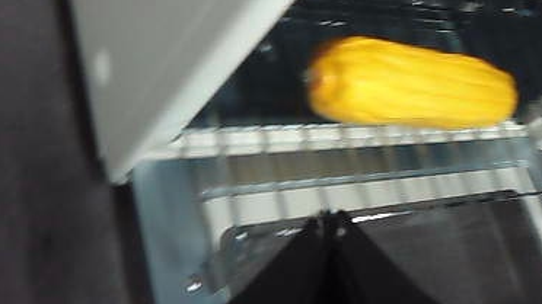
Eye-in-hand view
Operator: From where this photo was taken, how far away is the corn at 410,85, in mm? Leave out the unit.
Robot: 287
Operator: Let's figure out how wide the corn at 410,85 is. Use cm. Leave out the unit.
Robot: 3.6
